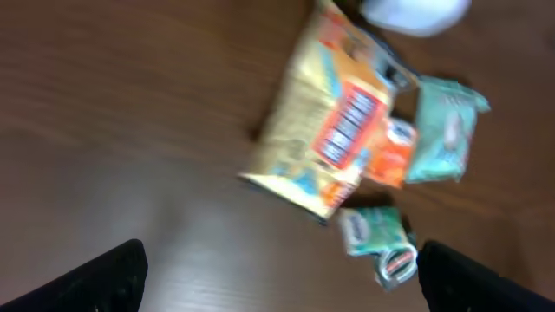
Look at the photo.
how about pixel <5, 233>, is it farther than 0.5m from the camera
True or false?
false
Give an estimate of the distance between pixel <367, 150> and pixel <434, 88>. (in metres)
approximately 0.126m
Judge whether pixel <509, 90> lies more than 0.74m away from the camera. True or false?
false
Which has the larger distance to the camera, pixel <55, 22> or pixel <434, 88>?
pixel <434, 88>
